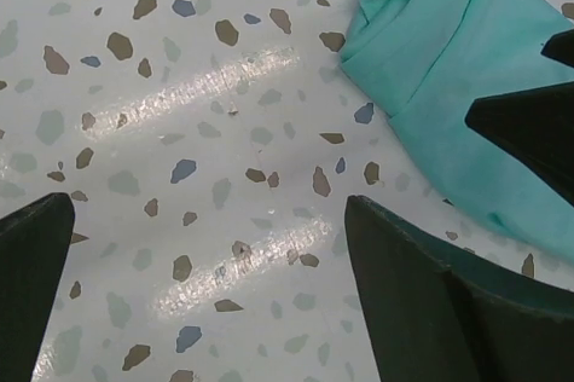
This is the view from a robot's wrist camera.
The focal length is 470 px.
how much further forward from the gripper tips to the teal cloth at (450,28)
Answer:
18.5 cm
